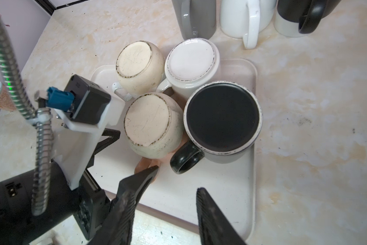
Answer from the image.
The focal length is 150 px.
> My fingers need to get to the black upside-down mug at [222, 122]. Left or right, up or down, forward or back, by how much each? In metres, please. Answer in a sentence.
The gripper-frame move from the fingertips to the black upside-down mug at [222, 122] is 0.063 metres right, 0.009 metres up and 0.073 metres forward.
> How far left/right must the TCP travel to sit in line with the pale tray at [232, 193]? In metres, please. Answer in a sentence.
The lateral move that lines the hand up with the pale tray at [232, 193] is 0.100 metres right.
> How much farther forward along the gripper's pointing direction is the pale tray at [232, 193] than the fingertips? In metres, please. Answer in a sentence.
To be level with the pale tray at [232, 193], the gripper must still advance 0.076 metres.
